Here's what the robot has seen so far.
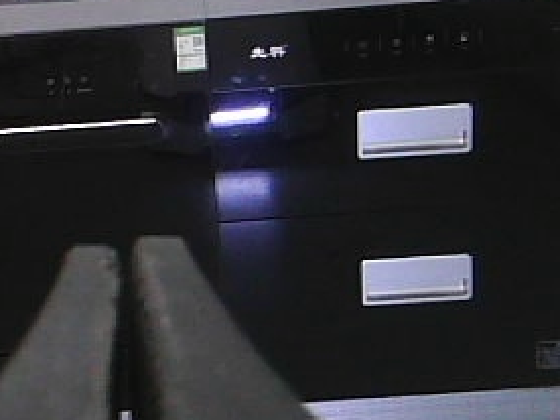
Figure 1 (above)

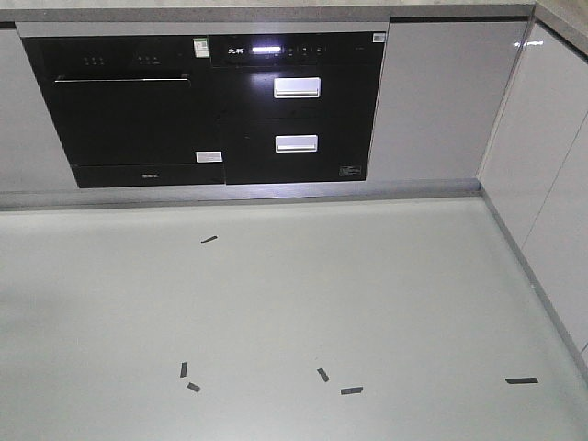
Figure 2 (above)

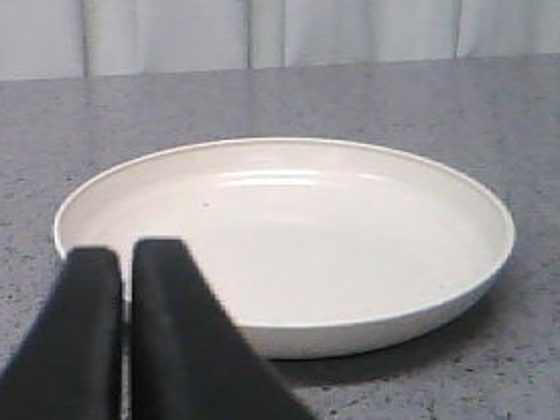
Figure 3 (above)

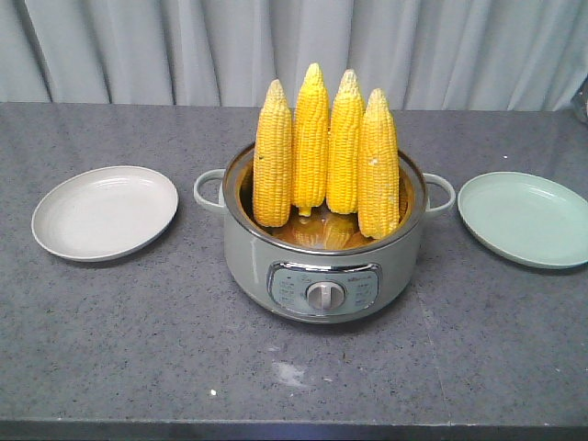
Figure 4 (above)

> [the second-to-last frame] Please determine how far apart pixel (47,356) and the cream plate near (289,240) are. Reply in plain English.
That's roughly 1.3 feet.
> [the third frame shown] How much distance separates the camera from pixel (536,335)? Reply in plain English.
Around 1.4 feet.
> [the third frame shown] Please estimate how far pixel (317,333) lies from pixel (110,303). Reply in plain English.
About 0.9 feet.
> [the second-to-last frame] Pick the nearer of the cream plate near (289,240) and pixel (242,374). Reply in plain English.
Pixel (242,374) sits closer.
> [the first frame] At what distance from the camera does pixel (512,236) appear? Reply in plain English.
5.3 feet from the camera.
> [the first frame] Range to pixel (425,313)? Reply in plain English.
5.4 feet.
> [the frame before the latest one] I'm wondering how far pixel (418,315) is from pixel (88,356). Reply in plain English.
1.0 feet or so.
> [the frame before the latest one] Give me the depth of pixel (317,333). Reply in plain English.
Approximately 1.2 feet.
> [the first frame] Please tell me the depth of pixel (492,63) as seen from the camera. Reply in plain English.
The camera is 4.9 feet from pixel (492,63).
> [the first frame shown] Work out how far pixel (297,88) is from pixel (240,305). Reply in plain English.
The distance is about 1.2 feet.
